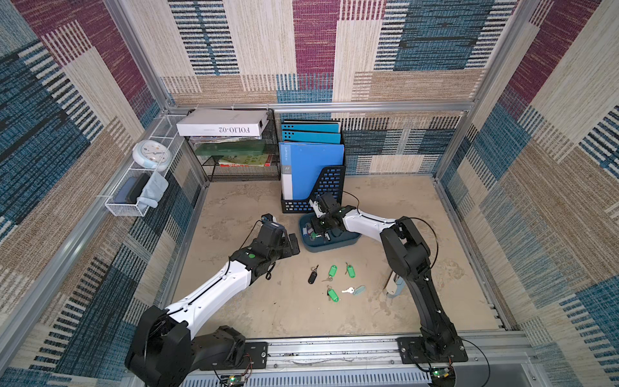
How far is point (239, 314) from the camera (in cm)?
83.0
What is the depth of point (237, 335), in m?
0.663
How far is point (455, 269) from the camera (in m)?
0.926
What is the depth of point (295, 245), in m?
0.776
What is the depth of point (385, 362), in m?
0.750
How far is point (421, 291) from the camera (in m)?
0.619
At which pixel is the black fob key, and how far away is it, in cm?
(312, 277), 91.3 cm
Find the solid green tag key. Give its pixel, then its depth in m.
(332, 294), 0.866 m
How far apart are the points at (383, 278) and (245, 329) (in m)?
0.507
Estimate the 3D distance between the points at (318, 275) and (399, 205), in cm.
50.7
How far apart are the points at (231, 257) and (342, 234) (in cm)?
40.6
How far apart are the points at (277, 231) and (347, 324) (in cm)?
42.0
